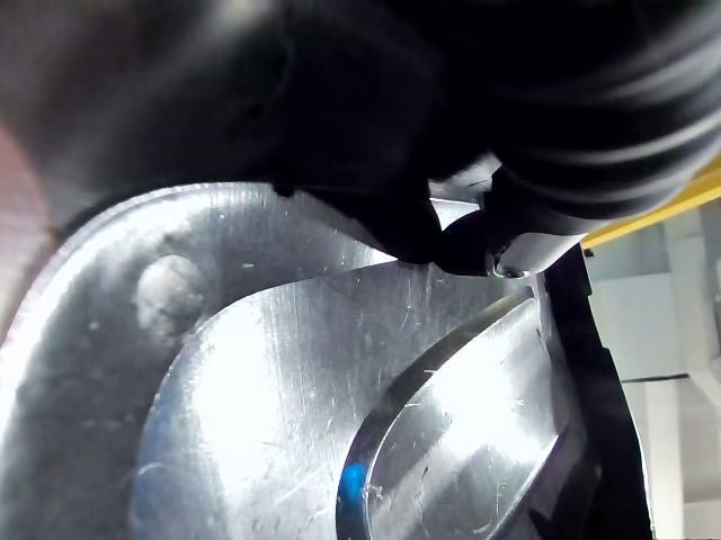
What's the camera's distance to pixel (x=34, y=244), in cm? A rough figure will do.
Estimated at 5 centimeters.
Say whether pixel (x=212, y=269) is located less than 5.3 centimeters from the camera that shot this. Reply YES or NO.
NO
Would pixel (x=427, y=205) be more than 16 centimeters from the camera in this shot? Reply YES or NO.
NO
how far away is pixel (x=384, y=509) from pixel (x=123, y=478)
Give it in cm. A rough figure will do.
~7 centimeters
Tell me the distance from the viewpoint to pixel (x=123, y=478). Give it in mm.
61 millimeters from the camera.
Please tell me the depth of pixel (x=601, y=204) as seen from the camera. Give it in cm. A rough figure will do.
About 5 centimeters.
